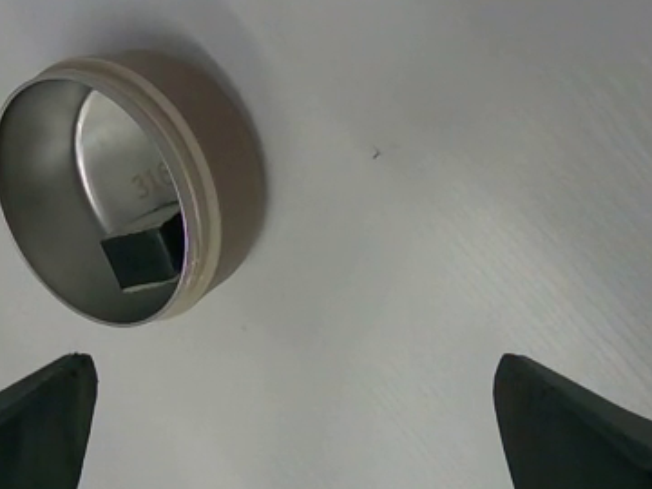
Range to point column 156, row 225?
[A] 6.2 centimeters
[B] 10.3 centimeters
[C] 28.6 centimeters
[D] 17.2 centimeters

C

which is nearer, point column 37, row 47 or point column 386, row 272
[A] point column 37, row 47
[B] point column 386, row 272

B

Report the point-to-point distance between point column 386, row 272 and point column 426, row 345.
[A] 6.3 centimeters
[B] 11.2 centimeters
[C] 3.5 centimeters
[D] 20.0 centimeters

C

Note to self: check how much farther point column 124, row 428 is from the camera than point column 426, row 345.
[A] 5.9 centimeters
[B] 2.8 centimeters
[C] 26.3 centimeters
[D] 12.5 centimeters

D

